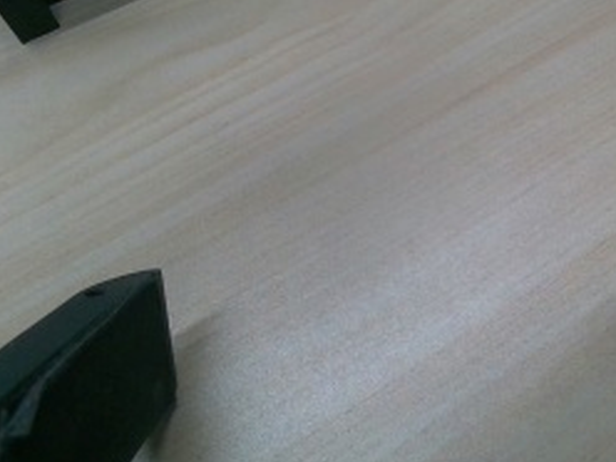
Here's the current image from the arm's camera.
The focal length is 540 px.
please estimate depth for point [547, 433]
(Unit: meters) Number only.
0.090
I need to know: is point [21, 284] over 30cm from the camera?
no
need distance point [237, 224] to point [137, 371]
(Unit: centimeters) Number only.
4.6
